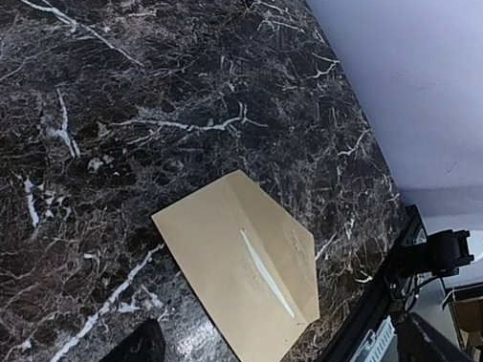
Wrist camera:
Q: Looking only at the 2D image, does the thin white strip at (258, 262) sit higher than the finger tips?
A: Yes
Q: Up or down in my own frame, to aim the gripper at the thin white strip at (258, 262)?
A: Down
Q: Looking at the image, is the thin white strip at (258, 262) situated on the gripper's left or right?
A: Left
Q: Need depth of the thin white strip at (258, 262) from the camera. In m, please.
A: 0.364 metres
